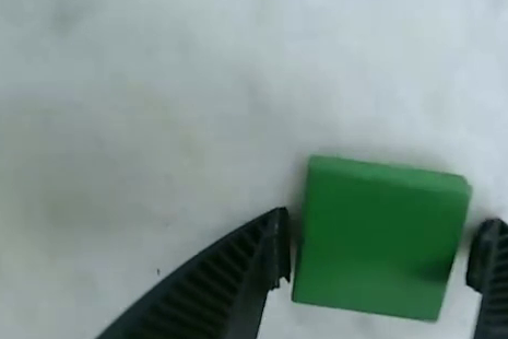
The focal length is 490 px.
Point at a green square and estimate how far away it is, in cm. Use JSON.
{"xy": [380, 237], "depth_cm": 11.4}
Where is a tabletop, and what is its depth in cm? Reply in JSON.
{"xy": [170, 19], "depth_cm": 10.7}
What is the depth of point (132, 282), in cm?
12.9
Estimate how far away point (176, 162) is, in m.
0.120
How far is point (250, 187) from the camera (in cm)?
12.1
